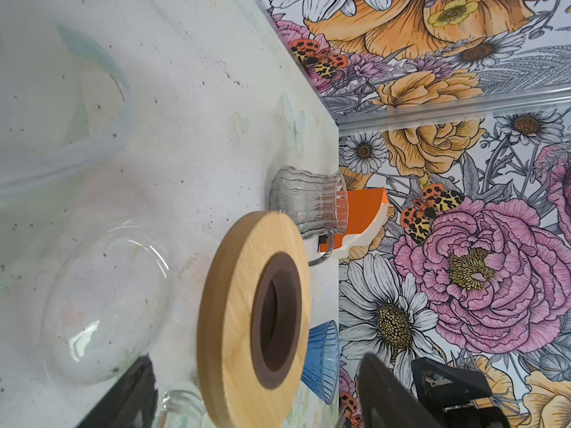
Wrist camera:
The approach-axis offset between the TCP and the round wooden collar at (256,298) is 3.7 centimetres.
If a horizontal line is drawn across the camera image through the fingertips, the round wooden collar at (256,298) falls above it.
